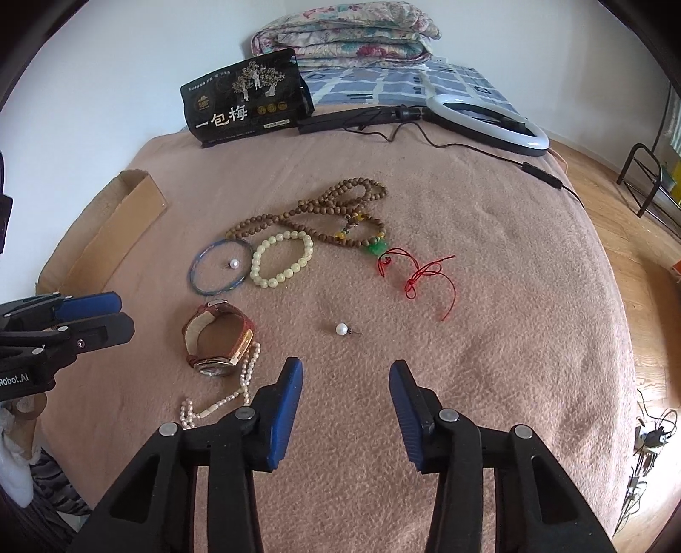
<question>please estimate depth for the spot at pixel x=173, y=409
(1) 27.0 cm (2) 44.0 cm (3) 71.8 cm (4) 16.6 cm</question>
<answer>(4) 16.6 cm</answer>
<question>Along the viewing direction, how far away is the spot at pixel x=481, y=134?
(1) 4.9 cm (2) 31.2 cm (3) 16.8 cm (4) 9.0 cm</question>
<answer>(2) 31.2 cm</answer>
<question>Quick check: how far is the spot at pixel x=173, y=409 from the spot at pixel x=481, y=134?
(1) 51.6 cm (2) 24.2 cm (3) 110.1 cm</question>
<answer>(1) 51.6 cm</answer>
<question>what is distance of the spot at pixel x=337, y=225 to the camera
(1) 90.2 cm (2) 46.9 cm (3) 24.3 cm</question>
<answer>(3) 24.3 cm</answer>
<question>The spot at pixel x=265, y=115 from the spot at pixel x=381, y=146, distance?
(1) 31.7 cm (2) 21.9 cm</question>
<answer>(2) 21.9 cm</answer>
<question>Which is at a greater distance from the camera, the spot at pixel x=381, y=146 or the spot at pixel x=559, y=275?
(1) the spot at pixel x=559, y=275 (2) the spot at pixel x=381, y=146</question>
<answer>(2) the spot at pixel x=381, y=146</answer>
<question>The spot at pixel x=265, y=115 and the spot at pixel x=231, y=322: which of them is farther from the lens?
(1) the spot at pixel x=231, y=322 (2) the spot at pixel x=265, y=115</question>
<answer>(2) the spot at pixel x=265, y=115</answer>
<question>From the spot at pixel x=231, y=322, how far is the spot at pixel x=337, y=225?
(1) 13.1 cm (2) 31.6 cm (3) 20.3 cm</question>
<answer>(1) 13.1 cm</answer>
